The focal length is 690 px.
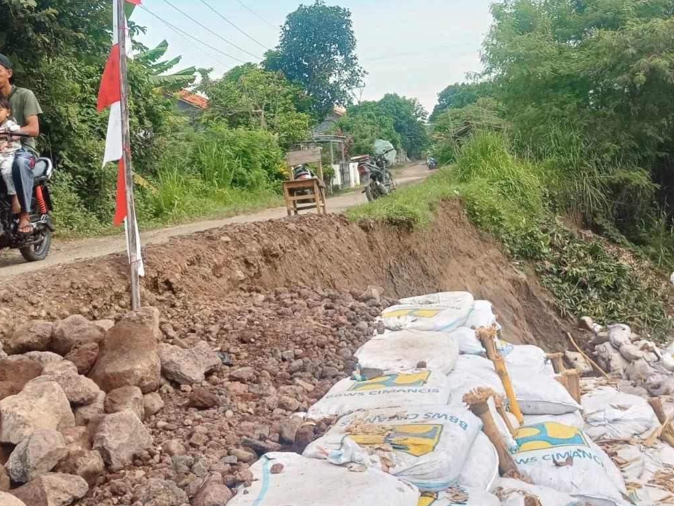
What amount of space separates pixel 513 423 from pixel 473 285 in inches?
199

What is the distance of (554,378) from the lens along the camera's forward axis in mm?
4140

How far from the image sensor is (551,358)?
500cm

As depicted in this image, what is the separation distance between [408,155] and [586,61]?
1252 inches

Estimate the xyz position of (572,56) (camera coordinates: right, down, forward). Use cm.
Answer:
(389, -326, 1144)

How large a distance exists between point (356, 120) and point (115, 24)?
86.1 feet

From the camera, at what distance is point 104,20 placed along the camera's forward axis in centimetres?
767

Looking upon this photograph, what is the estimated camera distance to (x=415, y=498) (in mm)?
2179

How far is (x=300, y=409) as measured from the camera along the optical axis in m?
3.20

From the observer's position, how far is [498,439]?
9.00 ft

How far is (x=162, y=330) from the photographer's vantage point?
3834mm

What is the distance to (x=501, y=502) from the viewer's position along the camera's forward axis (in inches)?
97.4

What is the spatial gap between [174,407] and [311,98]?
2471cm

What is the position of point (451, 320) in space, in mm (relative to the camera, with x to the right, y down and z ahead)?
(736, 433, 4456)

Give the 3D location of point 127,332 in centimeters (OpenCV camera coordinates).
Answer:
(-102, 39, 333)

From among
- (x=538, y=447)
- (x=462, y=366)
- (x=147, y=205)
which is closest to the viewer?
(x=538, y=447)

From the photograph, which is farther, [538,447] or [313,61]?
[313,61]

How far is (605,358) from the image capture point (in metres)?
7.55

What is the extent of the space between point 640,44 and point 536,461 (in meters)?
9.28

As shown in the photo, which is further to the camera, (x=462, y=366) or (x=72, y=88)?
(x=72, y=88)

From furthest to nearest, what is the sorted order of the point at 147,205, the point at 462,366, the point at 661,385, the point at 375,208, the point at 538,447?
the point at 147,205 > the point at 375,208 > the point at 661,385 > the point at 462,366 > the point at 538,447

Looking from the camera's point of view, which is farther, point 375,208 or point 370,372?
point 375,208

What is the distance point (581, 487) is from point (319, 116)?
26.0 m
